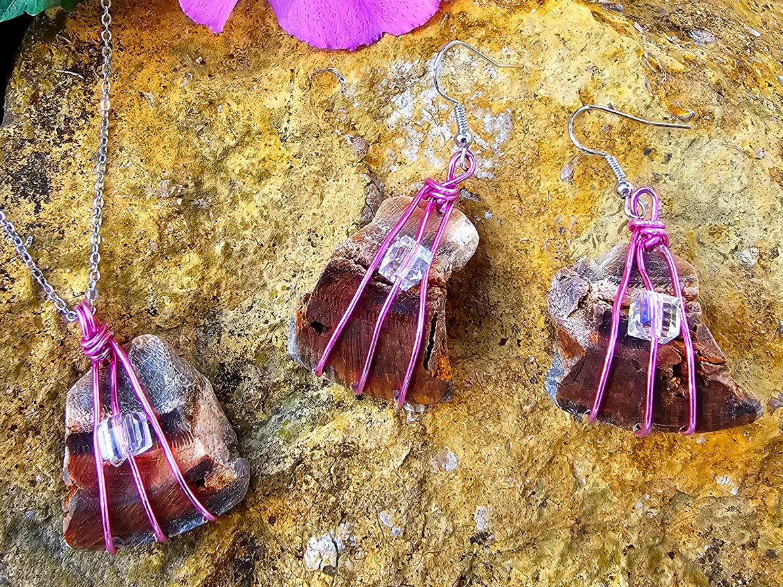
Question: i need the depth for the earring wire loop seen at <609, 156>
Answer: 24.3 centimetres

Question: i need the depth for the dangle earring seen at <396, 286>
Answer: 23.0 centimetres

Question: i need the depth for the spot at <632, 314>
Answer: 22.7 centimetres

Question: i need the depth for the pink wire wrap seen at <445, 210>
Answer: 24.1 centimetres

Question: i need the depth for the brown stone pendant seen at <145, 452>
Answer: 22.6 centimetres

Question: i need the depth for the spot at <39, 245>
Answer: 24.3 centimetres

